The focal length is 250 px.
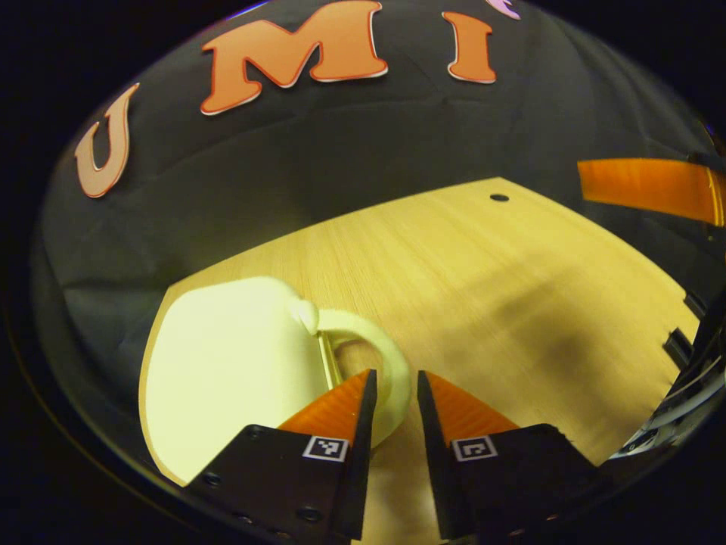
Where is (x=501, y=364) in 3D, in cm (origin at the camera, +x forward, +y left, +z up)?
(24.1, -16.6, -12.9)

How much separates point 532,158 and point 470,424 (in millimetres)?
878

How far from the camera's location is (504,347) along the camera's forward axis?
0.26 metres

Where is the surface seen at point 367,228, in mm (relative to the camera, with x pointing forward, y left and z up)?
(562, -8, 118)

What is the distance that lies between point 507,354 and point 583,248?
0.33 m

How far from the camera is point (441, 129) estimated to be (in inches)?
18.30

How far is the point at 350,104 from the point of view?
1.248 ft

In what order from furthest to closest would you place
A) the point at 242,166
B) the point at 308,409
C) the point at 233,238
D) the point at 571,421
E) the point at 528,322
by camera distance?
the point at 233,238, the point at 242,166, the point at 528,322, the point at 571,421, the point at 308,409

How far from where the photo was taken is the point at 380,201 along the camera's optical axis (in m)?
0.59

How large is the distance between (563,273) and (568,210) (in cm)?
29.4

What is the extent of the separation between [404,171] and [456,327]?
0.44 meters

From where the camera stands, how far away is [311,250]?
1.783ft

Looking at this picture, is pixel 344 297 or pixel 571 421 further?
pixel 344 297

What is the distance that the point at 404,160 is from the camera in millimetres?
517

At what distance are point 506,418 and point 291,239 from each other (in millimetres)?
591

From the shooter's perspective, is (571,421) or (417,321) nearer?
(571,421)

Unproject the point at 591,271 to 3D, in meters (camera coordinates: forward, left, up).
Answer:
(0.296, -0.415, 0.006)

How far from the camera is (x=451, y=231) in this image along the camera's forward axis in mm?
483

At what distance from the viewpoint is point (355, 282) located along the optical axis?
17.31 inches

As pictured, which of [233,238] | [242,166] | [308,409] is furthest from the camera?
[233,238]

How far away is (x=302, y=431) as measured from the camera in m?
0.08

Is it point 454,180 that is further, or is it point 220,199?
point 454,180
